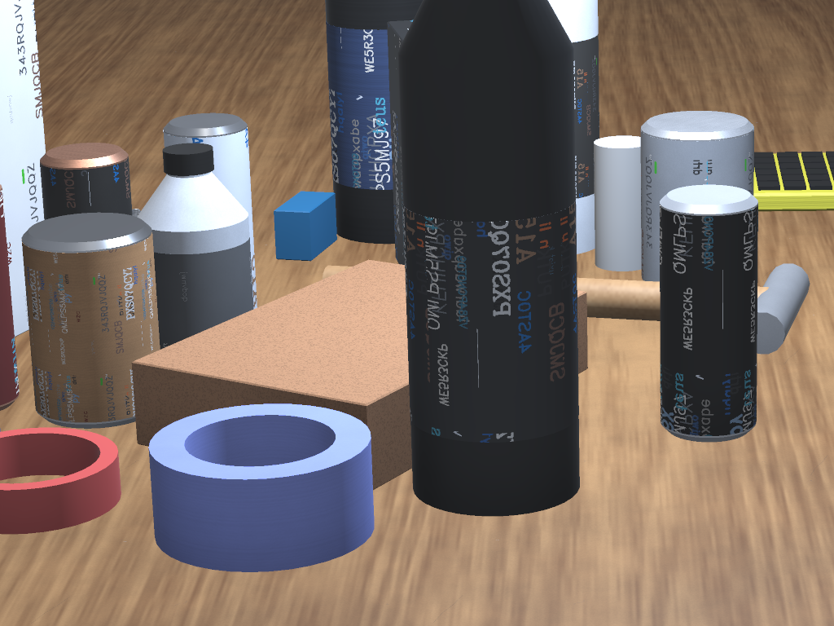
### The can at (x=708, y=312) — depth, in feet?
4.3 feet

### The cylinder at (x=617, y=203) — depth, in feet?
5.5 feet

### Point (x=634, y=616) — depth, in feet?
3.7 feet

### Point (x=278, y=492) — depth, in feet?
3.9 feet

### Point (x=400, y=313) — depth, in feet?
4.7 feet

